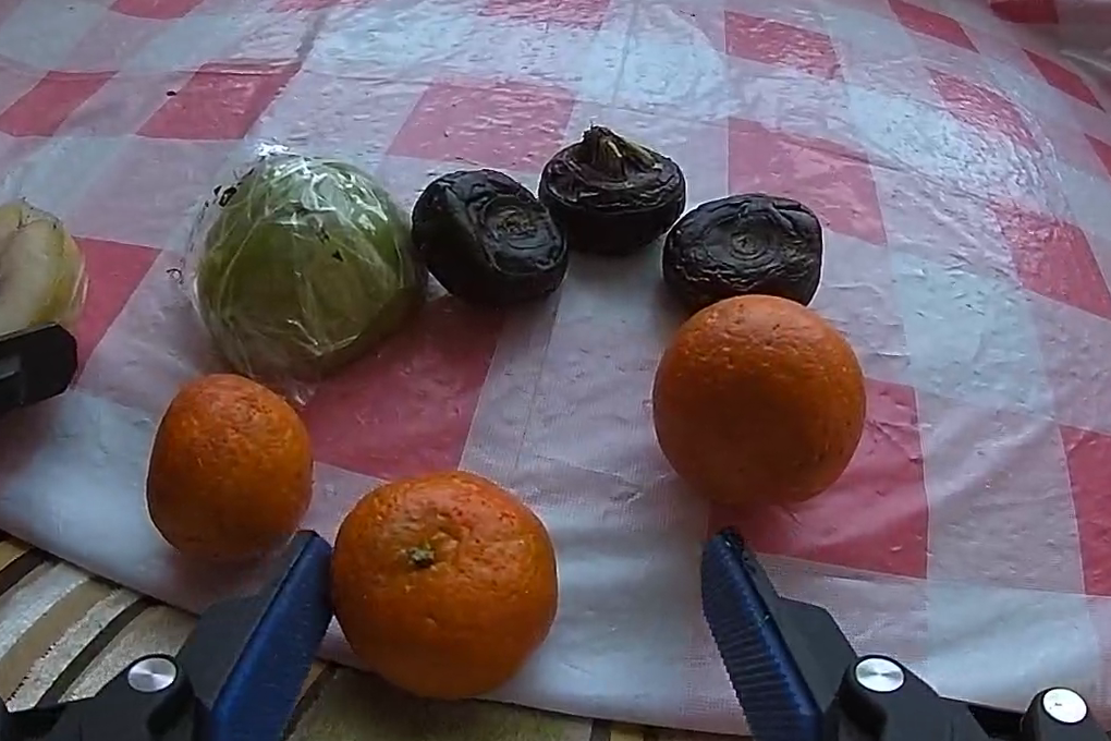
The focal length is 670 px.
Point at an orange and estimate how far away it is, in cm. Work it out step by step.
Location: (443, 568)
Endpoints: (332, 585), (556, 585)
Span in the image = 556 - 332 = 224 px
True span ≈ 3.8 cm
Depth = focal length · true span / span in the image = 670 · 3.8 / 224 = 11.4 cm
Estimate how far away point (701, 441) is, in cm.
12.5
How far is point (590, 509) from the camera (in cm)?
14.3
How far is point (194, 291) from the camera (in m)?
0.161
